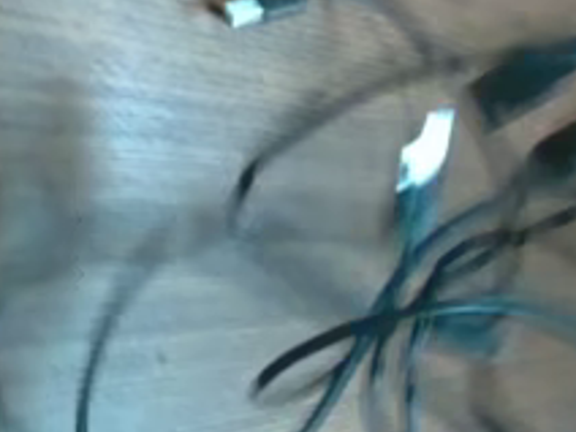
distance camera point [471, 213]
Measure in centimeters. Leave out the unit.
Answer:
44.9
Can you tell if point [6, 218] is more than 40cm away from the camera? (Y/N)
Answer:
N
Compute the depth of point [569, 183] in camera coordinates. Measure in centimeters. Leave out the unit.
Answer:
53.1
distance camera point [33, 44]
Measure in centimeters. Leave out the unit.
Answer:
23.1
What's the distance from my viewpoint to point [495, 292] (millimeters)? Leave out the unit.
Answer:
495
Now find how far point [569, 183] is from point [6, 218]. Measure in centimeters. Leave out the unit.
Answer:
37.3
